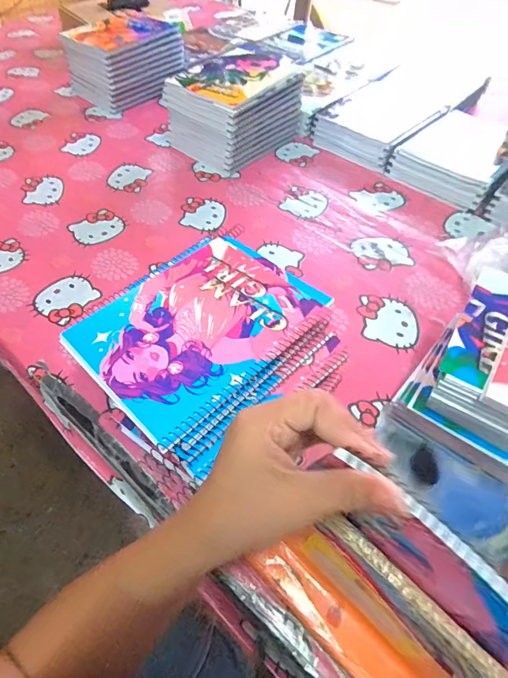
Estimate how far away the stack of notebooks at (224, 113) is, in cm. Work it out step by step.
Edge pixels: (161, 102), (301, 102)
True size ≈ 25.3 cm
Size in the image = 301 - 161 = 140 px
Focal length ≈ 410 px
Distance = focal length × true size / size in the image = 410 × 25.3 / 140 = 74.1 cm
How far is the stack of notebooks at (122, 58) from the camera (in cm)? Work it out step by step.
Edge pixels: (66, 62), (185, 62)
True size ≈ 25.8 cm
Size in the image = 185 - 66 = 119 px
Distance = focal length × true size / size in the image = 410 × 25.8 / 119 = 88.9 cm
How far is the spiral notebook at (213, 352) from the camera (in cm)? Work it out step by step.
Edge pixels: (144, 433), (321, 291)
True size ≈ 21.5 cm
Size in the image = √((321 - 144)² + (433 - 291)²) = 227 px
Distance = focal length × true size / size in the image = 410 × 21.5 / 227 = 38.8 cm
